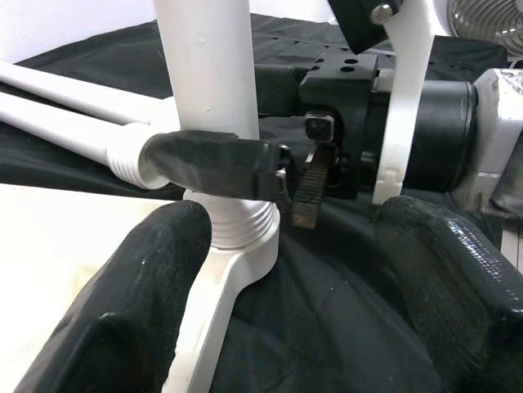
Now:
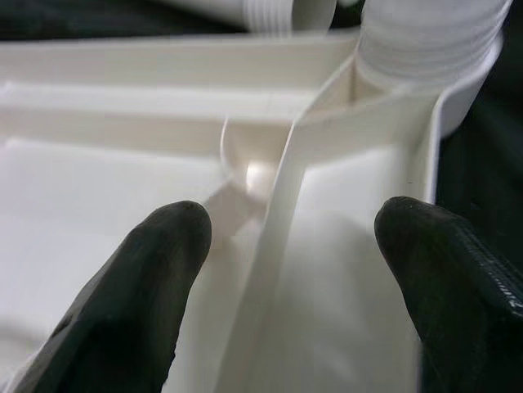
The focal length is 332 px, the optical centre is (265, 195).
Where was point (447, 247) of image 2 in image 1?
on the gripper
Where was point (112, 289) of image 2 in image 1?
on the gripper
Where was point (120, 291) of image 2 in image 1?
on the gripper
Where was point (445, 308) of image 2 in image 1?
on the gripper
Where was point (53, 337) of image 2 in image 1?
on the gripper
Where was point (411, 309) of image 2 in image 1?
on the gripper
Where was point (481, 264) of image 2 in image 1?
on the gripper
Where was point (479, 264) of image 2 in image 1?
on the gripper
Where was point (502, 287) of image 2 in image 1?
on the gripper
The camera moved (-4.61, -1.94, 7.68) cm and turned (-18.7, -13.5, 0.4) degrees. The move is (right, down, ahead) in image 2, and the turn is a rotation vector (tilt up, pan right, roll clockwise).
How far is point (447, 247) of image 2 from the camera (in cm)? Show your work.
In image 1: it moves with the camera, so can't triangulate
Estimated depth ≈ 6.7 cm
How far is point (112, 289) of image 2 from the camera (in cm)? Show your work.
In image 1: it moves with the camera, so can't triangulate
Estimated depth ≈ 5.8 cm
